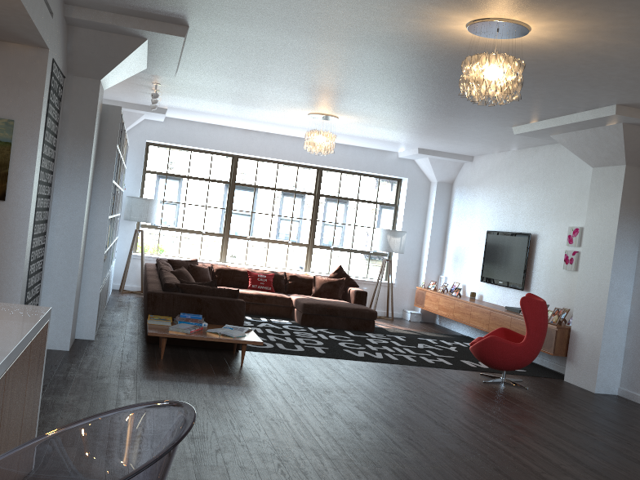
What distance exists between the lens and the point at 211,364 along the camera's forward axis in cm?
694

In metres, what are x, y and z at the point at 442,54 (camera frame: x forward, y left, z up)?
(6.07, -1.02, 1.54)

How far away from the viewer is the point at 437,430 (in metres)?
5.55

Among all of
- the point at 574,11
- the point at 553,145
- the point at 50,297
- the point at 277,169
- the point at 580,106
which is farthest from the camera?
the point at 277,169

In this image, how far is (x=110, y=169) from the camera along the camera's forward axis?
7356 mm

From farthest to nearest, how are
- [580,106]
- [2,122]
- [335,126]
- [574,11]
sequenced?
1. [335,126]
2. [580,106]
3. [2,122]
4. [574,11]

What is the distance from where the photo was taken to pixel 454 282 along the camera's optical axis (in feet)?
40.4

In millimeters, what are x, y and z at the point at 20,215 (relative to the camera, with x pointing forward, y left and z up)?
(5363, 2244, 180)

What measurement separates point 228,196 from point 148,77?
431 cm

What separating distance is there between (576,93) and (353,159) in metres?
6.37

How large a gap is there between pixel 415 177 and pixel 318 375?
22.8 feet

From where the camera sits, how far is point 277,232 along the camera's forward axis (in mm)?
13079

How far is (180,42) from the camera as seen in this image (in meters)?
6.35

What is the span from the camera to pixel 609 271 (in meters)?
8.09

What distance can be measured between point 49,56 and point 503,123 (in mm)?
5565

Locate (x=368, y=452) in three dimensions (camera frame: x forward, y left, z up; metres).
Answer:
(4.75, -0.32, -1.40)

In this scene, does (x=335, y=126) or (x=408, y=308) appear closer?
(x=335, y=126)

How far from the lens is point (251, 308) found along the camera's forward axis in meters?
11.0

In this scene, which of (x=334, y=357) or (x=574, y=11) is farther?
(x=334, y=357)

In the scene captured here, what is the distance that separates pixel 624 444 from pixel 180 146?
29.1ft

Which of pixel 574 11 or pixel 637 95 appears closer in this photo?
pixel 574 11

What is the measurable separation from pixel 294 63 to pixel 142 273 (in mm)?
6149

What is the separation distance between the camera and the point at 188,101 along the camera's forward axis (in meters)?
10.2
